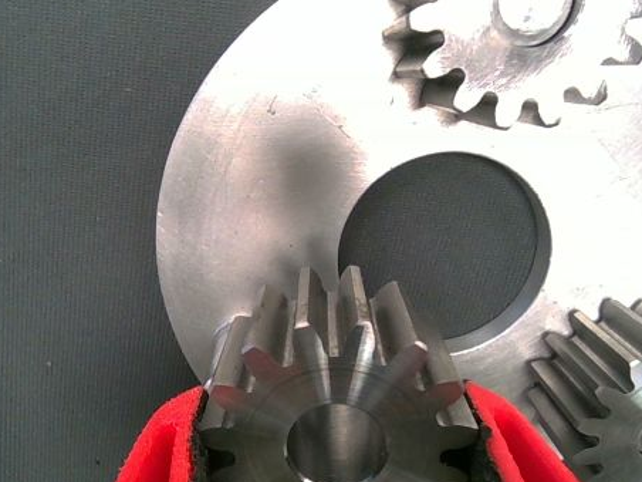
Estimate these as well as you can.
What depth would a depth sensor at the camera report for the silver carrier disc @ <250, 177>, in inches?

Approximately 4.6 inches

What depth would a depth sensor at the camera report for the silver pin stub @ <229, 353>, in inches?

Approximately 3.5 inches

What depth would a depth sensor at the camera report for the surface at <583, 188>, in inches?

Approximately 4.9 inches

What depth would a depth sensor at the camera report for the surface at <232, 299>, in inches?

Approximately 4.9 inches

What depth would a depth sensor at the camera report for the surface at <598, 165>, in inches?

Approximately 4.8 inches

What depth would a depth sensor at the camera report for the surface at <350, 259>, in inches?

Approximately 5.1 inches

